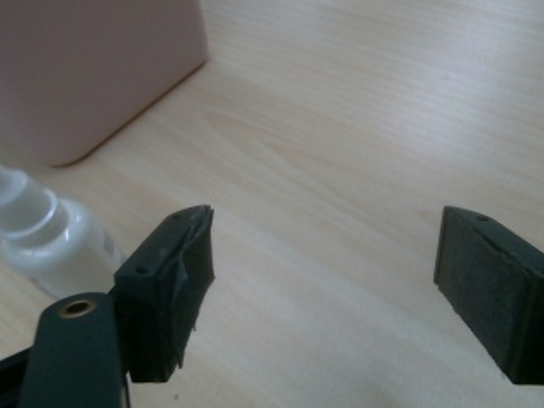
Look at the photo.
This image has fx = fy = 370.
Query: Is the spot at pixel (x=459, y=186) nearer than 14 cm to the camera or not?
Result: nope
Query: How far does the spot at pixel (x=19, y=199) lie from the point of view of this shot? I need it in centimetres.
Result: 11.2
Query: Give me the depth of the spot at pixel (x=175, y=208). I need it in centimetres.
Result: 20.1
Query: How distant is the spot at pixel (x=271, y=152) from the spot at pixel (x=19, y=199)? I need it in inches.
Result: 5.3
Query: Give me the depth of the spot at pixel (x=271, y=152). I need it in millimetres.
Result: 220
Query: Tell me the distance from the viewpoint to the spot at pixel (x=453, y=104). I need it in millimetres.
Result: 235
